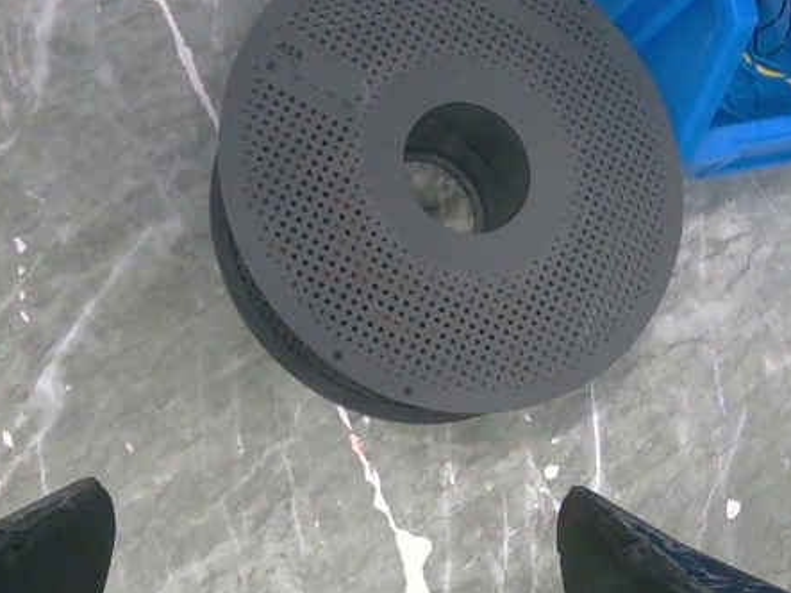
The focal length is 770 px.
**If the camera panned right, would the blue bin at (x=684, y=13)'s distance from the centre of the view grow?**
No

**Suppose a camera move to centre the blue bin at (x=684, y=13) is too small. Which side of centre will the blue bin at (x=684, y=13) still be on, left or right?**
Right

